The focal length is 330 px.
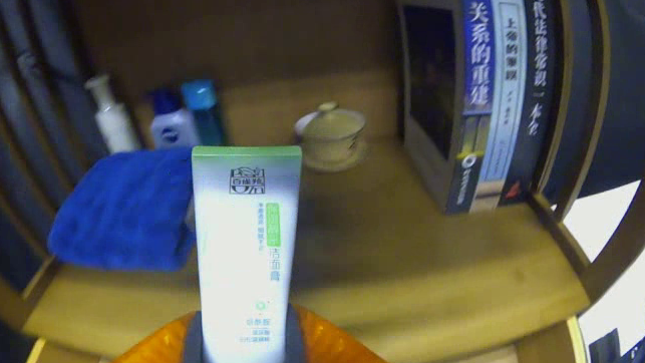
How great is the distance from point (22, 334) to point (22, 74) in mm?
364

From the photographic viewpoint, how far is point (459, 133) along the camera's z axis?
0.28m

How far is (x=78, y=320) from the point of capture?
238mm

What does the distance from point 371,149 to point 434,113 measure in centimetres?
15.8

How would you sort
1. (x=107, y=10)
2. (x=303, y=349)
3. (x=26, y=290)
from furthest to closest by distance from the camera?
(x=107, y=10), (x=26, y=290), (x=303, y=349)

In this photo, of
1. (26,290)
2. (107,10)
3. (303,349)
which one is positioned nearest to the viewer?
(303,349)

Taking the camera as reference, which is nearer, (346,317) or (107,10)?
(346,317)

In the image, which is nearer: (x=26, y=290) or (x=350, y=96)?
(x=26, y=290)

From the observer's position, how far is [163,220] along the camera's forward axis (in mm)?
297

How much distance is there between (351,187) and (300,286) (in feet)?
0.55

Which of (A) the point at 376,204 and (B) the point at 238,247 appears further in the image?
(A) the point at 376,204

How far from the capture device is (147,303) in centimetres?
26.8

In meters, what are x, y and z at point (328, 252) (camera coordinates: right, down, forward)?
(0.008, 0.081, 0.327)

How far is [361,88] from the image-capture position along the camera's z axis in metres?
0.46

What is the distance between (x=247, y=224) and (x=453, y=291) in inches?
9.41

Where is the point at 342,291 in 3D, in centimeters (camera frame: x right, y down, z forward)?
(2.2, 11.3, 28.5)

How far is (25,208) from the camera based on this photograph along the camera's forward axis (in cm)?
26.1

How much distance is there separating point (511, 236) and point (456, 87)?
0.614 feet

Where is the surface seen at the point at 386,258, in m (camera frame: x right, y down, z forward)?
(0.066, 0.085, 0.314)

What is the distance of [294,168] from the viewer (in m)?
0.11

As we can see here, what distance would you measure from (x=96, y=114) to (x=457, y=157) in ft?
1.55

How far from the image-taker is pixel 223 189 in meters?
0.11

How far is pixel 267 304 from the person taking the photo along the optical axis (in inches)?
4.51
